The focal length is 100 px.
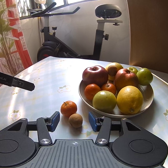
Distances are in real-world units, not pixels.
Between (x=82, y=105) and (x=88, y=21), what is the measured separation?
1017mm

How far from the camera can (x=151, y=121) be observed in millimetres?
158

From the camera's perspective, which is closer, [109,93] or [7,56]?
[109,93]

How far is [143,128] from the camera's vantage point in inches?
2.54

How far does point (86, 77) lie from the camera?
23.5 centimetres

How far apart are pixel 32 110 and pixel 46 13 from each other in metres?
0.953

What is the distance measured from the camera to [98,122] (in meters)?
0.096

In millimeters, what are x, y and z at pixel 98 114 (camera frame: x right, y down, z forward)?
(31, 64, 194)

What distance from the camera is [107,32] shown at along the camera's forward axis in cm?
90.8

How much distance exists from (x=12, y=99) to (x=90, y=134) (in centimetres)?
28.2

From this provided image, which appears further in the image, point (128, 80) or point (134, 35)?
point (134, 35)

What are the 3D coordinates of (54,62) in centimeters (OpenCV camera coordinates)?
(-16.5, -12.5, 51.7)

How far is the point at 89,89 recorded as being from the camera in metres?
0.211

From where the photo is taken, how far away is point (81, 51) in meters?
1.157

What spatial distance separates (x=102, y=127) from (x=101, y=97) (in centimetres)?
10.3

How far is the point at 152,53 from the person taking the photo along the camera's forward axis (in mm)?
340

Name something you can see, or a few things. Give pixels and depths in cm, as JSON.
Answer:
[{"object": "loose mandarin", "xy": [68, 109], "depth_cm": 18.6}, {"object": "small brown fruit", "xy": [75, 120], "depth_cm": 16.6}, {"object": "cream oval bowl", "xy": [148, 90], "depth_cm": 21.0}, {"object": "exercise bike", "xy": [61, 45], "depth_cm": 90.6}, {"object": "potted plant", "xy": [4, 36], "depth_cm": 52.3}]
